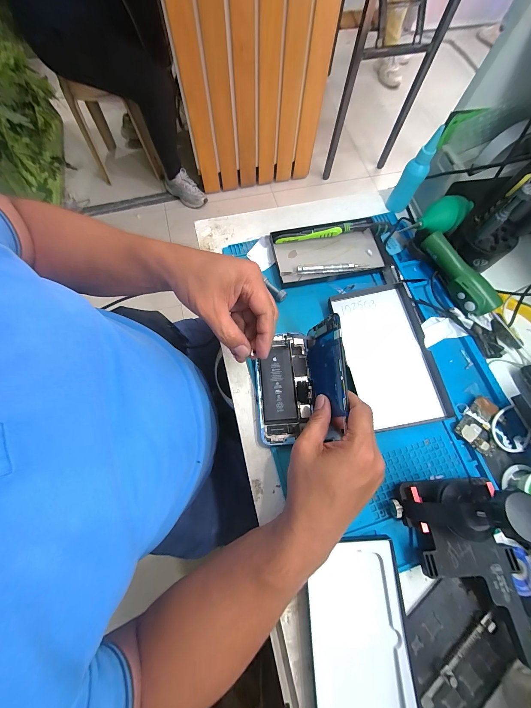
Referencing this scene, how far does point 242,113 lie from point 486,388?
5.135ft

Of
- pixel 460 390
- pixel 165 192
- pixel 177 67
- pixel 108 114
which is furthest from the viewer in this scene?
pixel 108 114

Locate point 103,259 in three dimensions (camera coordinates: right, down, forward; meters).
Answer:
(-0.185, -0.108, 0.293)

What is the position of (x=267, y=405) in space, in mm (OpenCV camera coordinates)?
(3, 67, 333)

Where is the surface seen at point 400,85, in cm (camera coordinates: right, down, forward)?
(95.2, -188.7, 180.1)

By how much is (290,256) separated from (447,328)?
0.26 metres

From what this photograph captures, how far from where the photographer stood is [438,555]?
0.27m

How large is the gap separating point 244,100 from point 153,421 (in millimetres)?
1555

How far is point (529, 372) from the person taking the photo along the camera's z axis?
353 mm

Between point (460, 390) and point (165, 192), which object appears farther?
point (165, 192)

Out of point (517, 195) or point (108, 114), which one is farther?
point (108, 114)

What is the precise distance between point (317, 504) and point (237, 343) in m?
0.17

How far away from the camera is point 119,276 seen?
295 mm

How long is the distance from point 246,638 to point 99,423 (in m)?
0.23

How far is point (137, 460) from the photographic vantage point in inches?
9.47

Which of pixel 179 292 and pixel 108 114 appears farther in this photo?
pixel 108 114

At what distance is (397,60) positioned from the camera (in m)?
1.69

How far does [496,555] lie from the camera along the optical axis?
269mm

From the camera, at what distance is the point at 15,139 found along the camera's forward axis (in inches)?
41.52

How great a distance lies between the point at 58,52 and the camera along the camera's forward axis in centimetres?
104.5

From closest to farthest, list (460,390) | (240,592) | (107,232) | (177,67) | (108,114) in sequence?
(240,592)
(107,232)
(460,390)
(177,67)
(108,114)

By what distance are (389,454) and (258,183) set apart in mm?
1638

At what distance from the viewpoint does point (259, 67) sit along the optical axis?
1063 millimetres
